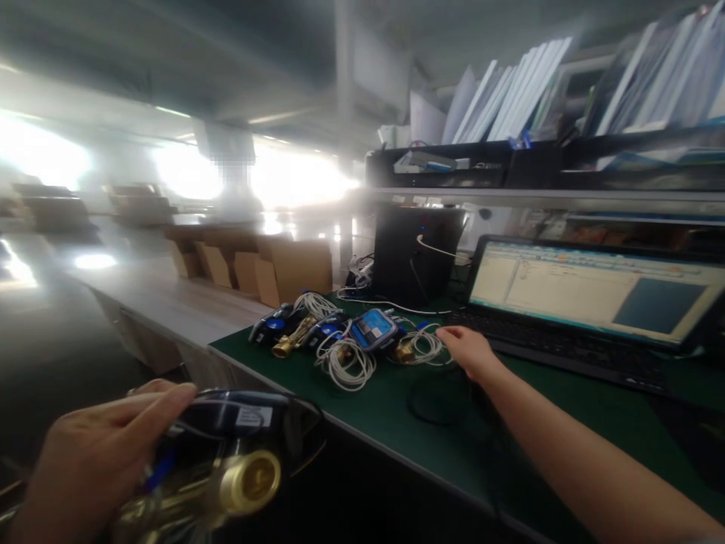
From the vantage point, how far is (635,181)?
402 mm

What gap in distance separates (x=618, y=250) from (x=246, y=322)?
0.92m

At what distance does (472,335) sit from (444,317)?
0.972ft

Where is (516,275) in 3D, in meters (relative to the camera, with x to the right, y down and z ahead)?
(0.383, 0.013, 0.567)

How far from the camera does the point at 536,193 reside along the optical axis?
1.634ft

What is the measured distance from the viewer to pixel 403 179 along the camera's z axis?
2.030 ft

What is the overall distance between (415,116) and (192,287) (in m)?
1.11

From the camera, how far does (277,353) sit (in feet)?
1.70

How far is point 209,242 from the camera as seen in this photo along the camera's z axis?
93.6 centimetres

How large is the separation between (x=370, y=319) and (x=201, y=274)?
35.98 inches

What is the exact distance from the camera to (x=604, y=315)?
19.50 inches

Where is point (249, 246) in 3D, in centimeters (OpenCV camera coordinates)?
(-38.9, -11.8, 86.2)

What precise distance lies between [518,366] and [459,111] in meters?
0.75

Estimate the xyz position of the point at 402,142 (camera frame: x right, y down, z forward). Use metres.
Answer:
(0.105, -0.449, 0.624)

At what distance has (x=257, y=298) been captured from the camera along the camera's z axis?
0.89 metres

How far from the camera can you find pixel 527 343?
54.0 cm

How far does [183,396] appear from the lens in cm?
17.6
